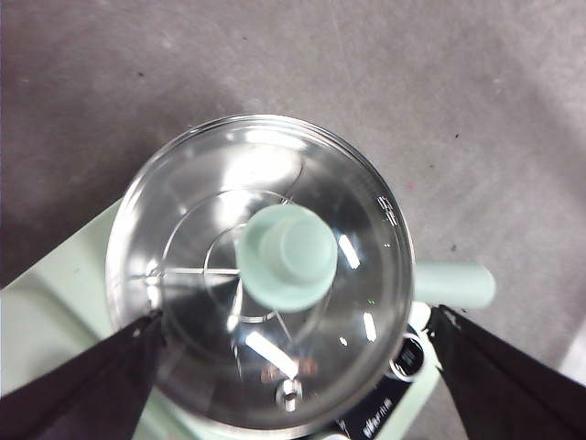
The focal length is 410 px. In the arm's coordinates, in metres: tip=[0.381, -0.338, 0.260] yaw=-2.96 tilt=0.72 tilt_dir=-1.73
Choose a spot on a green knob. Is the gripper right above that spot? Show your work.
Green knob: at (286, 256)
Where the gripper would land: (250, 334)
Error right in the image ≈ 0.004 m
Error up in the image ≈ 0.028 m
Image right, in the arm's axes = (cos(yaw), sin(yaw)) = (cos(-2.96), sin(-2.96)) = (-0.984, -0.181)
Image up, in the arm's axes = (-sin(yaw), cos(yaw)) = (0.181, -0.984)
Move = error right · image right + error up · image up = 0.004 · (-0.984, -0.181) + 0.028 · (0.181, -0.984) = (0.001, -0.028) m
New position = tip + move = (0.381, -0.338) + (0.001, -0.028) = (0.382, -0.366) m
Distance to move = √(0.001² + (-0.028)²) = 0.028 m
Lined up (within 0.02 m)? 0.028 ≥ 0.02, so no
